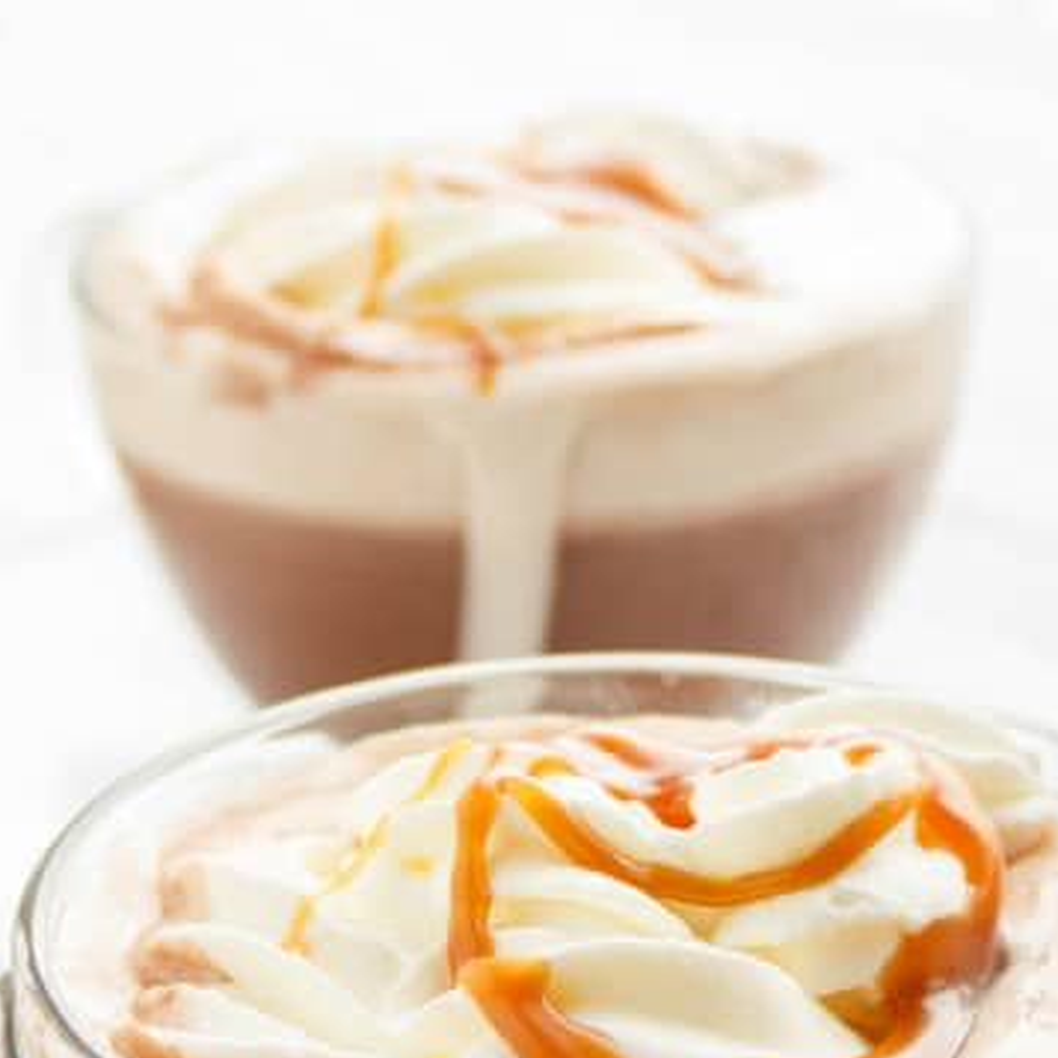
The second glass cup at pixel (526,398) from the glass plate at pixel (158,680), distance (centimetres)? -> roughly 10.3 cm
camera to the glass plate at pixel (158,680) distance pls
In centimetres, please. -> roughly 71.2 cm
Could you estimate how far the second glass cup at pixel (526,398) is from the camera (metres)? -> roughly 0.622 m
